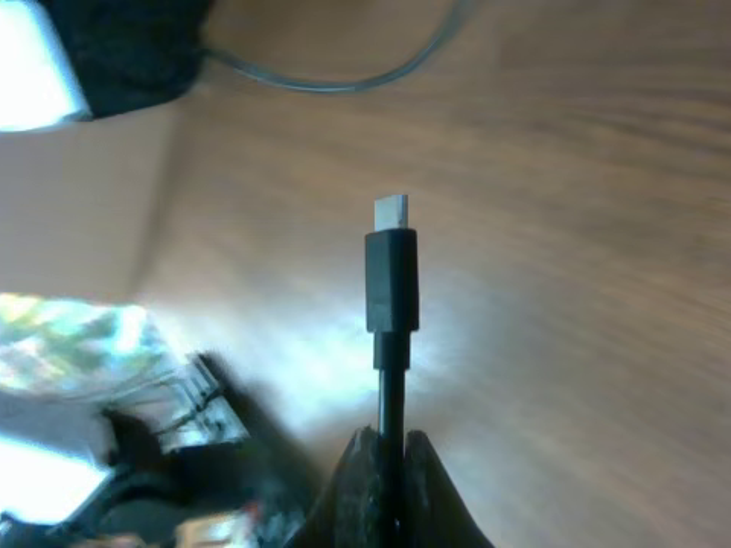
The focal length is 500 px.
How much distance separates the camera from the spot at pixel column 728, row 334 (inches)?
8.2 inches.
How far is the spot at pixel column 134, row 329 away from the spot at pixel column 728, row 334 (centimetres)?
274.6 centimetres.
